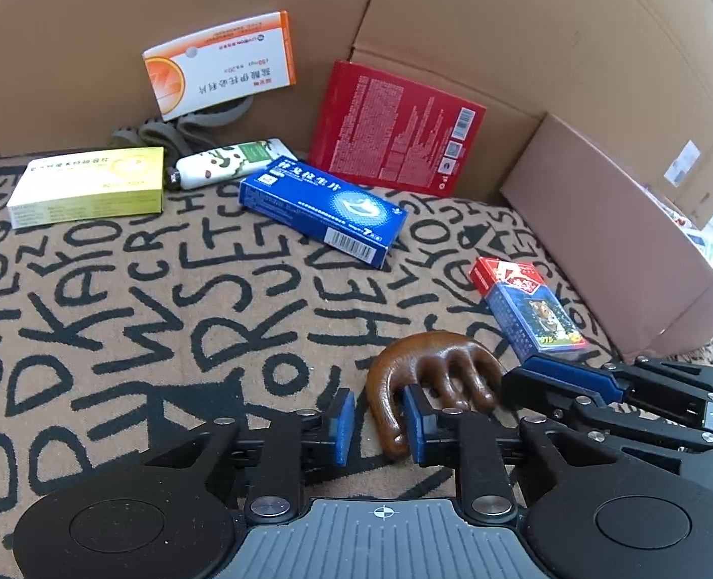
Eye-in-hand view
How much extra distance from the camera does the red flat pack seen at (395, 128) have compared with the lettered cloth seen at (163, 317)?
=> 11.7 centimeters
Distance between the brown wooden comb seen at (430, 373) and the lettered cloth seen at (163, 317) please
=> 13.4 centimeters
How far apart are the orange-white box seen at (219, 65) and the white patterned tube seen at (234, 164) in real space, point to point?
=> 8.2 centimeters
